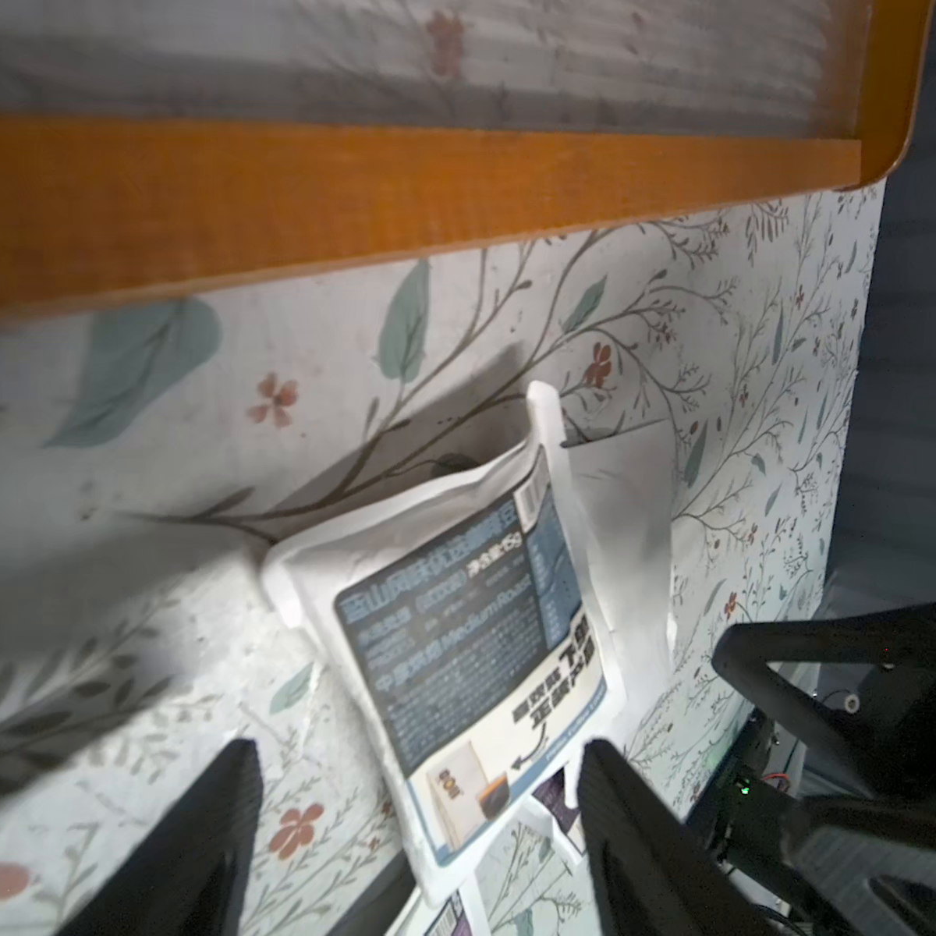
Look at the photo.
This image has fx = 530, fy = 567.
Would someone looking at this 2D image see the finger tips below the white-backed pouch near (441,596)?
yes
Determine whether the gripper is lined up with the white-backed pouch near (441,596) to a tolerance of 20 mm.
yes
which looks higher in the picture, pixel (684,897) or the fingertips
the fingertips
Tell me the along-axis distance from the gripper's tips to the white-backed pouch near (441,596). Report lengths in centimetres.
roughly 4.0 cm
